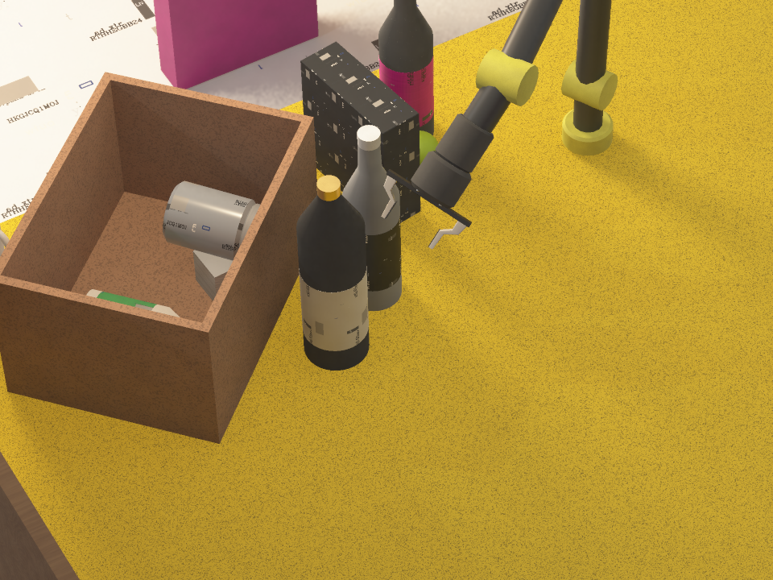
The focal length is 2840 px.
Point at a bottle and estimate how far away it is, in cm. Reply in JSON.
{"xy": [332, 279], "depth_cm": 365.0}
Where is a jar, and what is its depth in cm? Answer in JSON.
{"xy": [208, 219], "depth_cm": 378.0}
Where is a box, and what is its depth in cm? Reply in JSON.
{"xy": [354, 106], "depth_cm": 384.5}
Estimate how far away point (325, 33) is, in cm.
561.2
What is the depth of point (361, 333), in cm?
375.3
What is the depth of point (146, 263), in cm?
391.6
